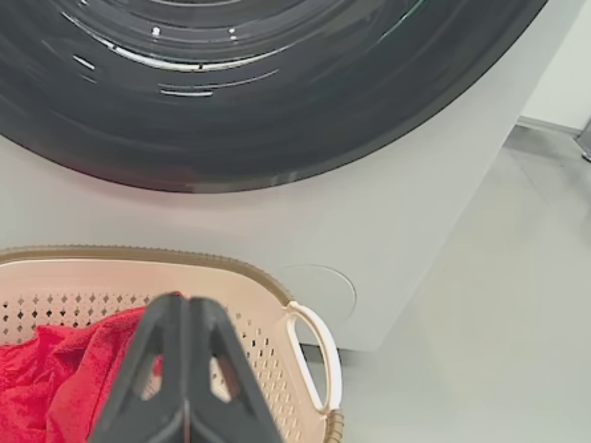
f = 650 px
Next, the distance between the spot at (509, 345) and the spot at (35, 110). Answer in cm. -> 64.9cm
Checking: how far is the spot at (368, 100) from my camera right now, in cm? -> 47.2cm
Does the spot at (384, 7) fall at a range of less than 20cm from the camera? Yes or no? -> no
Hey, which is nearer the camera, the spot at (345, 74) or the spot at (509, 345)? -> the spot at (345, 74)
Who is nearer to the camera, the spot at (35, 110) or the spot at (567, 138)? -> the spot at (35, 110)
